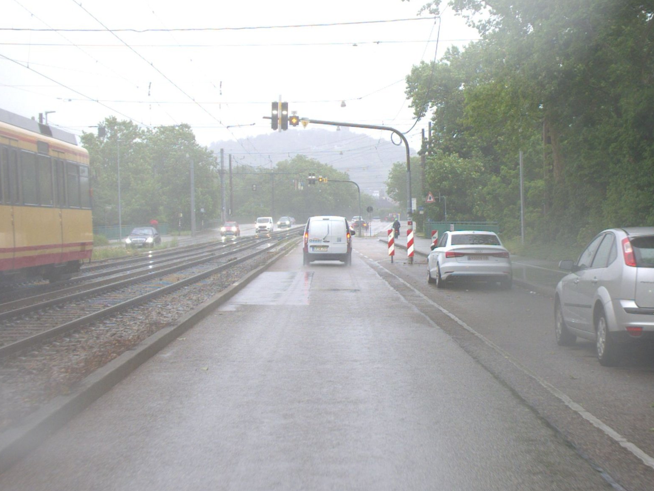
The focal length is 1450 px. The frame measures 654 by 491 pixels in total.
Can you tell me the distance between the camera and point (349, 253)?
51.2 m

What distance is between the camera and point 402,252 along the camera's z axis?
56945 millimetres

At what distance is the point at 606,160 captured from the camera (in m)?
43.9

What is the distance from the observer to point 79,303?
27.2m

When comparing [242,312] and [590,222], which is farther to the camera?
[590,222]

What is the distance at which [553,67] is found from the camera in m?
46.7

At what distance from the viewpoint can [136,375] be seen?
14.1m

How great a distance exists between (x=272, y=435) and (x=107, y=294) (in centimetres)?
2074

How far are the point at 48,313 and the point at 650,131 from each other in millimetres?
23147

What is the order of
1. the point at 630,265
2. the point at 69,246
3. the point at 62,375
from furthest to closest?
the point at 69,246, the point at 630,265, the point at 62,375

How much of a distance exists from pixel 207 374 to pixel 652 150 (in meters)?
29.7

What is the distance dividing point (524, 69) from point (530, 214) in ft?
76.2

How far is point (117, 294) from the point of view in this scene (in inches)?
1227

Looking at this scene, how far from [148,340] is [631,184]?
89.1 feet

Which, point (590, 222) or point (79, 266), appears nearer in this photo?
point (79, 266)

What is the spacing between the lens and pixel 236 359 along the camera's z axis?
15.9m

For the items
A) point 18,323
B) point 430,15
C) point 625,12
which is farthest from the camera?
point 430,15

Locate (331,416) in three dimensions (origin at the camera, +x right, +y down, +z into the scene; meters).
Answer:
(0.04, 1.32, 11.23)

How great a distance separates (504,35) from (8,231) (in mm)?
23130

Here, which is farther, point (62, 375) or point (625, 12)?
point (625, 12)

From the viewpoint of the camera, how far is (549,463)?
9.25 meters

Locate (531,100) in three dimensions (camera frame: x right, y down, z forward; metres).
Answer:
(7.31, -5.13, 51.60)

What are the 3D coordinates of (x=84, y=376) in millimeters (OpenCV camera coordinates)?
(-2208, 1182, 13213)
